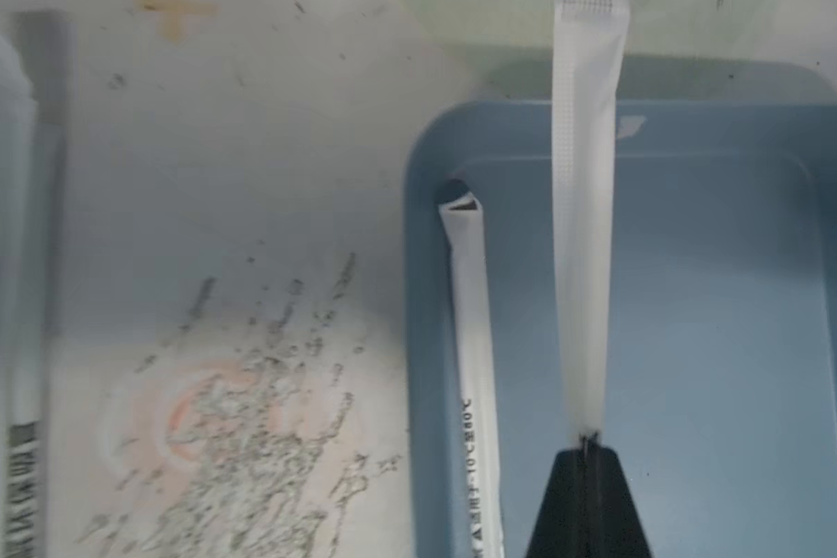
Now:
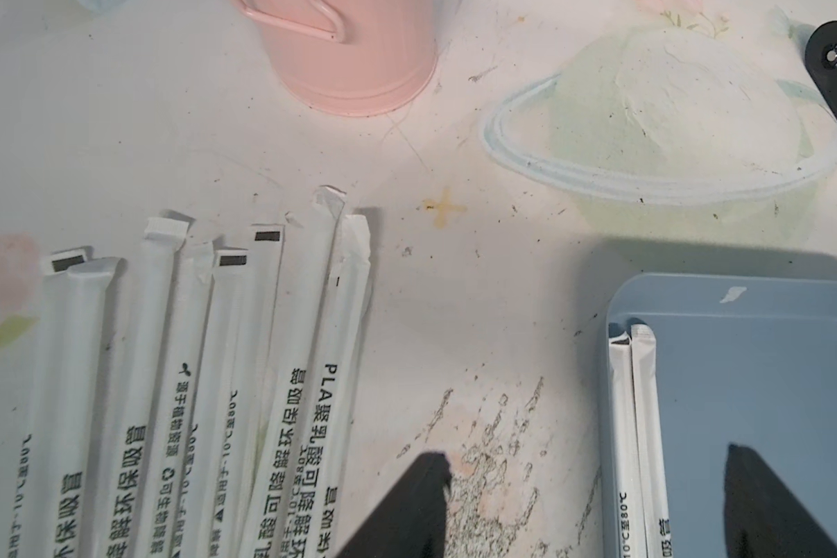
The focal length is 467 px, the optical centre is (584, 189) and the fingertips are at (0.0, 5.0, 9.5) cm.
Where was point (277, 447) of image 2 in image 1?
out of view
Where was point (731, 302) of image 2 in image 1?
[629, 138]
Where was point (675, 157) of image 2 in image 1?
out of view
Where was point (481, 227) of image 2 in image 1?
[244, 39]
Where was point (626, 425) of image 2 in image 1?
[472, 316]
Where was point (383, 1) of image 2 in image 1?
out of view
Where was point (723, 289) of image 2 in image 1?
[617, 120]
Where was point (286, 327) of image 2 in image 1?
out of view
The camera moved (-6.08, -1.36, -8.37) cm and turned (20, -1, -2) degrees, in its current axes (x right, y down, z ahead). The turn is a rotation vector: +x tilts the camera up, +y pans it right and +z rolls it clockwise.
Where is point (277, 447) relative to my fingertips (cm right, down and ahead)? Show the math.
In image 1: out of view, so can't triangulate
Depth by eye ≈ 19.9 cm
Right of the camera ≈ -13.1 cm
Down from the camera ≈ 10.2 cm
Offset = (right, down, depth) - fingertips = (-13.1, 10.2, 19.9) - (0.0, 5.0, 9.5) = (-13.1, 5.2, 10.4) cm
Would closing now pinch that exact spot? no
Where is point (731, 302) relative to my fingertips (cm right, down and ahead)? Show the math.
In image 1: (629, 138)
Lens distortion: small
With the camera's turn undone = (629, 138) rotated by (-20, 1, 2) degrees = (637, 305)
Parallax in x = 637 - 731 = -94 px
Pixels from centre = 637 - 584 = 53 px
Depth = (focal length * move right - pixels from centre * move ahead) / parallax = (467 * (-6.08) - 53 * (-8.37)) / (-94) = (-2839.36 - (-443.61)) / (-94) = -2395.75 / (-94) = 25.5 cm
Right of the camera ≈ 8.0 cm
Down from the camera ≈ 5.8 cm
Offset = (right, down, depth) - fingertips = (8.0, 5.8, 25.5) - (0.0, 5.0, 9.5) = (8.0, 0.8, 16.0) cm
Would closing now pinch that exact spot? no
